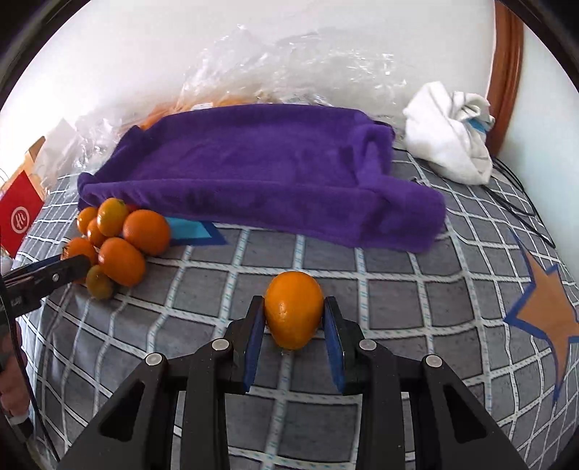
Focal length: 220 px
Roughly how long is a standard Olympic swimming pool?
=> An Olympic swimming pool is 50 metres long.
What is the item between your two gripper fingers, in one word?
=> Fruit
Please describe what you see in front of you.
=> My black gripper is around a small orange fruit on a dark checked cloth with stars, with more fruit to the left and a purple fabric item, clear plastic and a white cloth behind.
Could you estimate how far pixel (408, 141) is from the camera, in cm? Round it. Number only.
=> 24
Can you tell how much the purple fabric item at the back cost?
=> No, I can't tell its price.
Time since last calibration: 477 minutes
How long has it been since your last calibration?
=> It has been 477 minutes since my last calibration.
